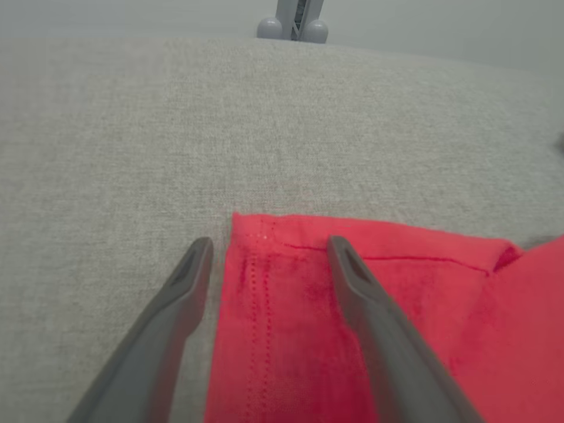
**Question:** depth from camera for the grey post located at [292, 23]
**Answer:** Its depth is about 0.47m.

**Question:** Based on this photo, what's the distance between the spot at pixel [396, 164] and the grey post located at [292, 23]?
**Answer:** Roughly 0.42m in a straight line.

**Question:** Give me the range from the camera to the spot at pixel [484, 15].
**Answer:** It's 0.48m away.

